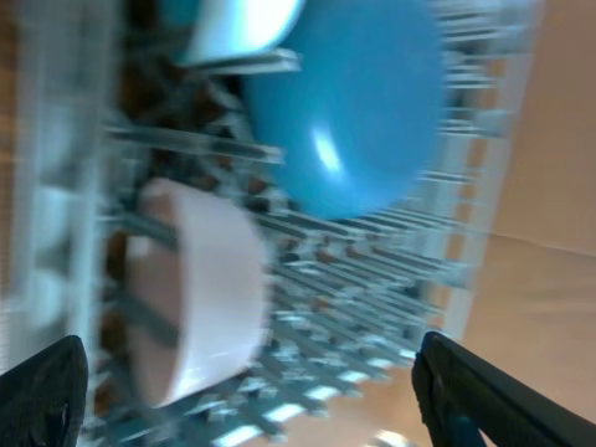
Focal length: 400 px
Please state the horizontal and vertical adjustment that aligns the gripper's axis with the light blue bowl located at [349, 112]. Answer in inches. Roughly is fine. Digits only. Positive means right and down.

3, -1

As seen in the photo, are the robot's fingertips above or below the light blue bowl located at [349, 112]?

below

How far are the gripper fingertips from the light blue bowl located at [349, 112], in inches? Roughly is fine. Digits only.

8

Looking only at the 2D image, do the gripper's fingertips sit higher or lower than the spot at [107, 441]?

higher

